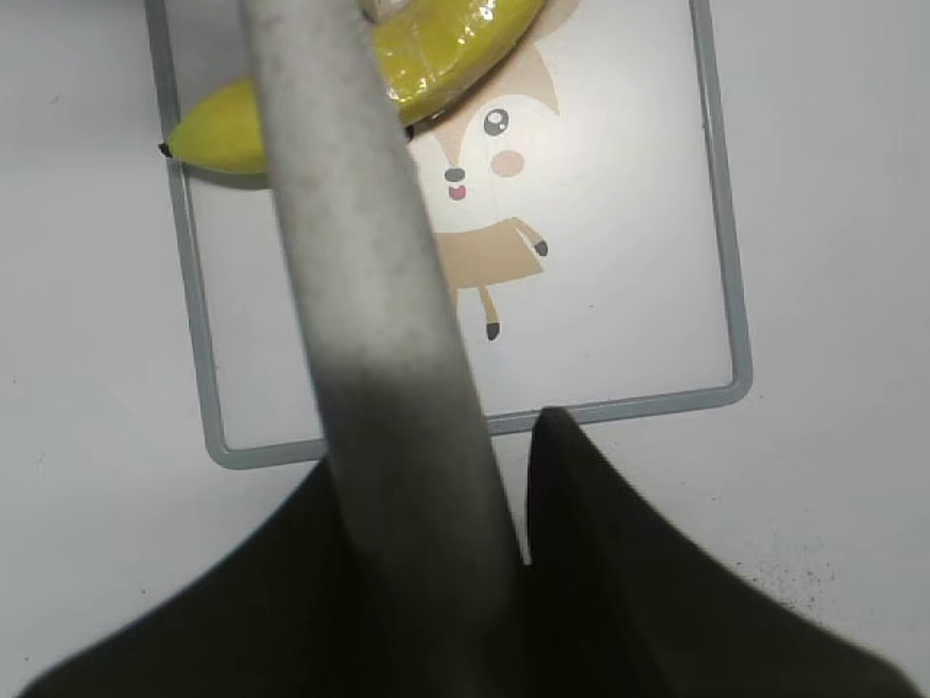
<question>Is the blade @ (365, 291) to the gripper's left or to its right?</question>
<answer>left</answer>
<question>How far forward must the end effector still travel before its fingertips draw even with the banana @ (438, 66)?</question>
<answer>around 17.3 centimetres</answer>
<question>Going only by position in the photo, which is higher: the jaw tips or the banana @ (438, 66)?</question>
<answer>the banana @ (438, 66)</answer>
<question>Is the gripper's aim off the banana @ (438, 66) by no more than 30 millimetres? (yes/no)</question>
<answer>no</answer>
